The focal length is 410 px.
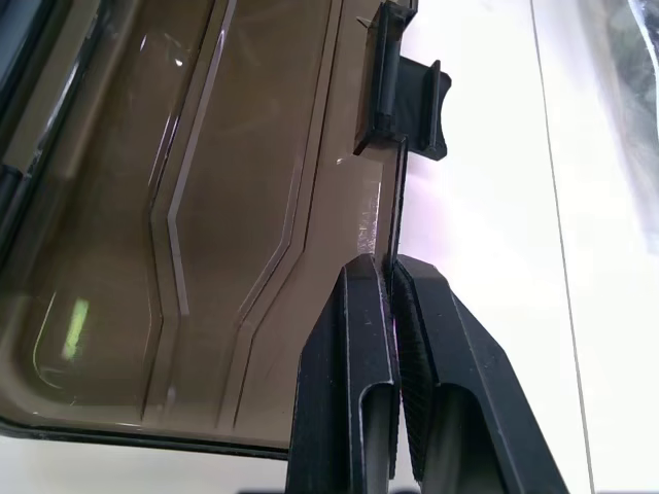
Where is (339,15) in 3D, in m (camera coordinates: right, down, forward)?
(0.004, -0.088, 0.155)

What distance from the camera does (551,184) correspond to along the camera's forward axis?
21.9cm

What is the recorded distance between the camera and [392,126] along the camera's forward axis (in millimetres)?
120

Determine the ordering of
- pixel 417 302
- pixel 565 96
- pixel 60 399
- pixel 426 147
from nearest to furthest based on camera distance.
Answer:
pixel 417 302 < pixel 60 399 < pixel 426 147 < pixel 565 96

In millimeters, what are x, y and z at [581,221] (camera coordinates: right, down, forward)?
(143, -13, 227)

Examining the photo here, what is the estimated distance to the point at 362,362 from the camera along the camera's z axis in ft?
0.200

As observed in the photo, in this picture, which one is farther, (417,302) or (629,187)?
(629,187)

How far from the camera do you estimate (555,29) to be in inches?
10.81

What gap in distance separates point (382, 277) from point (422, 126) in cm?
6.1

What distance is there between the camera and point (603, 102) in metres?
0.289

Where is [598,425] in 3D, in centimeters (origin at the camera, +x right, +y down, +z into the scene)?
(12.7, 8.5, 18.7)

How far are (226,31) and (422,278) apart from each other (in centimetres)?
11.2

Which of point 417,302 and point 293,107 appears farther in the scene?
point 293,107

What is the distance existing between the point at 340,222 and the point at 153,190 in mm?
55

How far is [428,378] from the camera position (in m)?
0.060

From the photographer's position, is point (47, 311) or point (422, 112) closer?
point (47, 311)

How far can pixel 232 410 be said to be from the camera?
0.332ft

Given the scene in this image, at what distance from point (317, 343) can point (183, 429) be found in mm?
53

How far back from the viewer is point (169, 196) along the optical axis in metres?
0.114

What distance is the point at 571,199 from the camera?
22.8 centimetres

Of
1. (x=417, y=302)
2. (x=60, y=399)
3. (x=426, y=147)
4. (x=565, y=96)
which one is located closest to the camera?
(x=417, y=302)

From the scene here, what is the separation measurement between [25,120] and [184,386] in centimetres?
7.7
